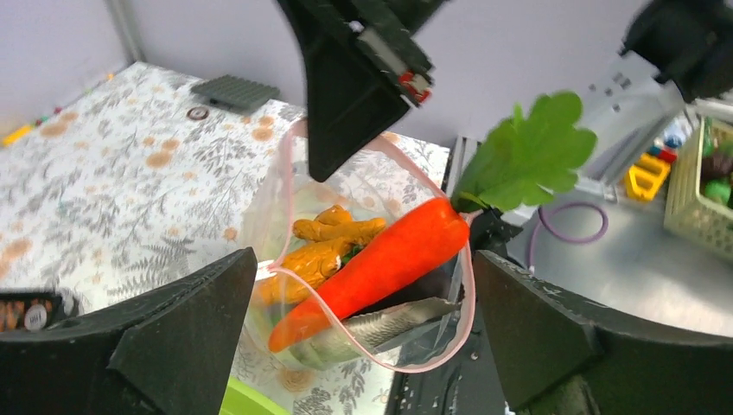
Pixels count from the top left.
I wonder if the spot at pixel [357, 388] is further away from the camera than the spot at pixel [152, 341].
yep
Quick one: depth of the spot at pixel [399, 101]?
214 millimeters
Estimate the distance from the camera to the orange carrot at [380, 259].
243 millimeters
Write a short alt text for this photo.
A carrot with a green leafy top sticks out of an open clear bag between a robot's black gripper jaws.
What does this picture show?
It shows an open clear plastic bag with pink edges holding several food-like items, with black gripper jaws around it and a floral-patterned surface behind.
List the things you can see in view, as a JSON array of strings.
["clear plastic bag with pink edges", "orange carrot with green leaf", "knobbly yellow-orange items", "silvery fish-like item", "black gripper jaws", "black robot arm part", "floral-patterned table covering", "dark grey flat object", "purple cable-like loop", "yellow object", "basket", "bright green object"]
From the camera, how far is the grey fish at [380, 324]?
261 millimeters
